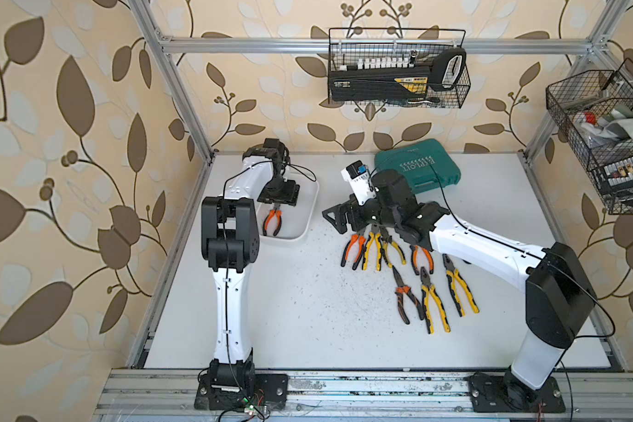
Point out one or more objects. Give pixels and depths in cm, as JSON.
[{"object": "orange handled long-nose pliers", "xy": [401, 289], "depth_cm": 90.3}]
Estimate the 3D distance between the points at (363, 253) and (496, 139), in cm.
65.6
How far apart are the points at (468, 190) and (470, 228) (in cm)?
59.8
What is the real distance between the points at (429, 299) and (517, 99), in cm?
69.7
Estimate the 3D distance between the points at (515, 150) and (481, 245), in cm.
85.9
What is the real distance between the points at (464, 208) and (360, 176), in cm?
49.7
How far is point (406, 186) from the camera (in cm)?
65.2
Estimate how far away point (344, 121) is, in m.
1.15
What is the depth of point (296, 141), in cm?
123.3
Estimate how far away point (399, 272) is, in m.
0.94
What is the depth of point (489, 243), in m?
0.54
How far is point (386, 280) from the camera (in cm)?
92.8
